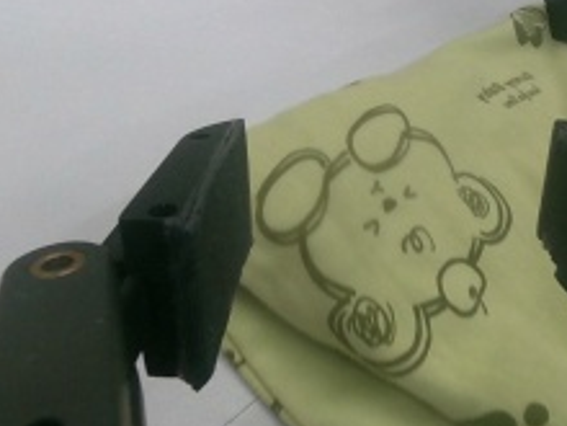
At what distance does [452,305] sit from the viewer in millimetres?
184

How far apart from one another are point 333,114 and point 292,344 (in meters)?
0.090

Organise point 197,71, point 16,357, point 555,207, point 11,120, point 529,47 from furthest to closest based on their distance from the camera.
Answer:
point 529,47 > point 197,71 > point 11,120 > point 555,207 > point 16,357

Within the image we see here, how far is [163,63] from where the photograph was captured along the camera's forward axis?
0.249 metres

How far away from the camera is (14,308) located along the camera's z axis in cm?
7.1

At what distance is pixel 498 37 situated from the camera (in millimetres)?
275

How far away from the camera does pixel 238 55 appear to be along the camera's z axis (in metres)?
0.263

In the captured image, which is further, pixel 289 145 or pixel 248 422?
pixel 289 145

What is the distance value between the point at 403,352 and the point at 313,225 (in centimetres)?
5.0

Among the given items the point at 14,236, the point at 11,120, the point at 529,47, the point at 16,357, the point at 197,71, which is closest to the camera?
the point at 16,357

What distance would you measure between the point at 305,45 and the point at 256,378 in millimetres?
172

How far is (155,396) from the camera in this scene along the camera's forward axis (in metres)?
0.163

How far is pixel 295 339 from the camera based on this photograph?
0.592 ft

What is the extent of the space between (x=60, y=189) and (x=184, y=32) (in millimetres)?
103

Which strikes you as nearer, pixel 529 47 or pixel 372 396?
pixel 372 396

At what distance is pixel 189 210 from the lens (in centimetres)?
8.1

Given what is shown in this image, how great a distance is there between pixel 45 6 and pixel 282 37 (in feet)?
0.340

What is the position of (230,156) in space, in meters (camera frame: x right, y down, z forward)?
(-0.009, -0.010, 0.100)

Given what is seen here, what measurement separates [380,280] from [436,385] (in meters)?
0.038

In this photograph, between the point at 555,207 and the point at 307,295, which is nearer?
the point at 555,207

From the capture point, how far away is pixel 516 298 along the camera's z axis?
0.626 feet

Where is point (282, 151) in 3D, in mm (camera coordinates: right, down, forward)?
(0, -22, 203)

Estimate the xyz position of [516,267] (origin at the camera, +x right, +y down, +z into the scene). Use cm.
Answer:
(8.7, 2.0, 19.9)
